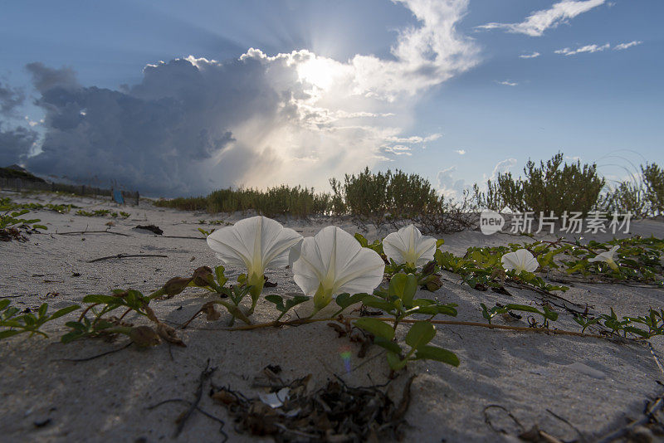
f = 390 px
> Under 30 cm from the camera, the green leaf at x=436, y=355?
Yes.
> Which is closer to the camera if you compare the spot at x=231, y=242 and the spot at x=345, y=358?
spot at x=345, y=358
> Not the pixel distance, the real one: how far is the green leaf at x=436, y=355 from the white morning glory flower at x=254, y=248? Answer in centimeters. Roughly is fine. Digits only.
13
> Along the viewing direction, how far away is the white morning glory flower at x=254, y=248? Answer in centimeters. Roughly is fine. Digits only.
26
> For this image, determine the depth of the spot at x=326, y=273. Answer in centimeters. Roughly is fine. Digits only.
24
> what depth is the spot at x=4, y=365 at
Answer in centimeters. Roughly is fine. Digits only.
19
